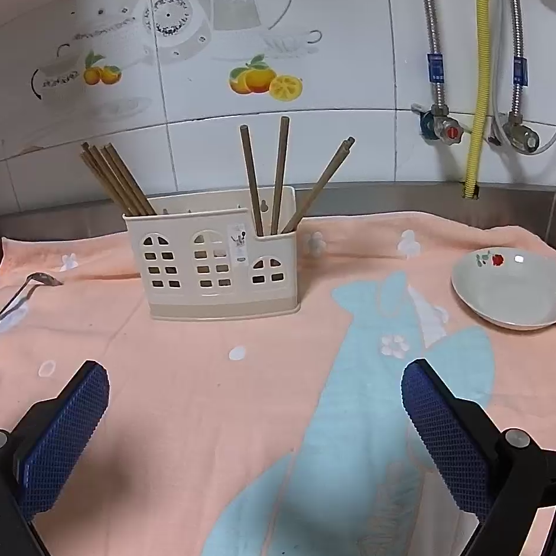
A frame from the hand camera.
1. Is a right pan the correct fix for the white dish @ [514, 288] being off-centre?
yes
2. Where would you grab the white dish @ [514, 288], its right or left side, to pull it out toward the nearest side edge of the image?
right
